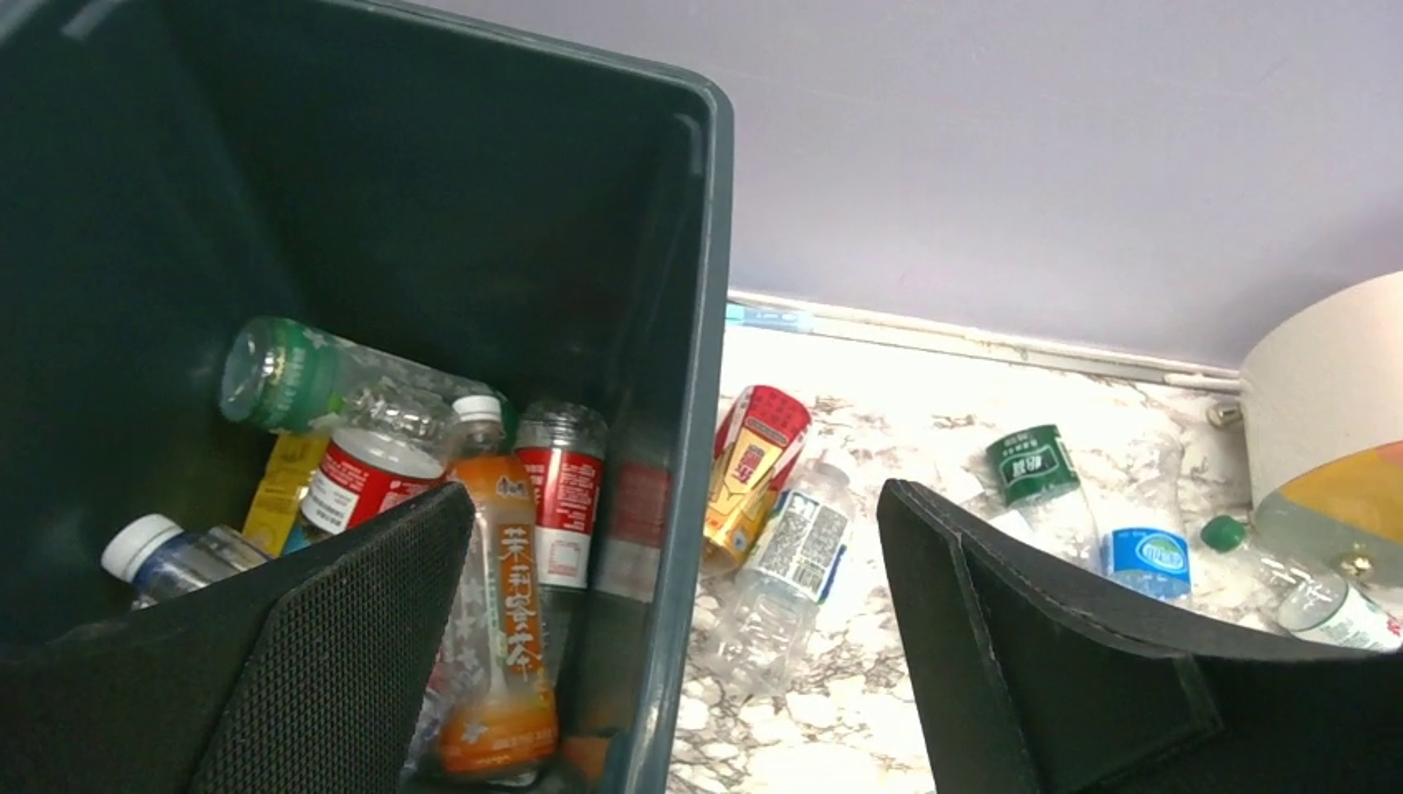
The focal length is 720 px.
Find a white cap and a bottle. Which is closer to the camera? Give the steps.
White cap: pixel (153, 528), depth: about 34.3 cm
Bottle: pixel (756, 640), depth: about 52.4 cm
Comparison: 34.3 < 52.4
Answer: white cap
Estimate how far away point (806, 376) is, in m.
0.67
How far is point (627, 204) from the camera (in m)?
0.37
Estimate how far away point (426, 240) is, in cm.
40.6
